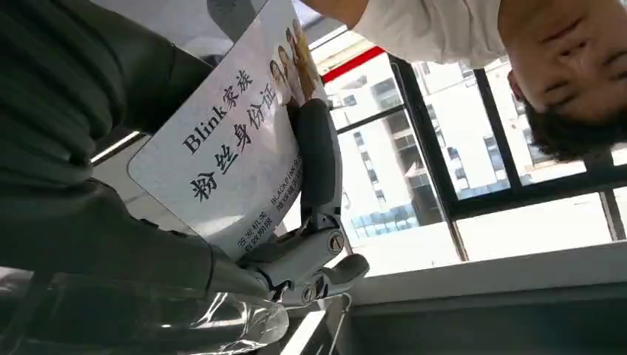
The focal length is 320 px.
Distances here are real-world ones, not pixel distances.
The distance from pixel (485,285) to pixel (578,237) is 1.00 meters.
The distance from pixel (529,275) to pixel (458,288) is 0.64 meters.
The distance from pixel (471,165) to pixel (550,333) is 1.65 meters.
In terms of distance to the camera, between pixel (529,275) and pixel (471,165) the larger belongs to pixel (471,165).
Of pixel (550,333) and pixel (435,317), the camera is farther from pixel (435,317).
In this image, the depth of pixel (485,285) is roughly 3.04 meters.
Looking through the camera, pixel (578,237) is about 3.02 meters away.
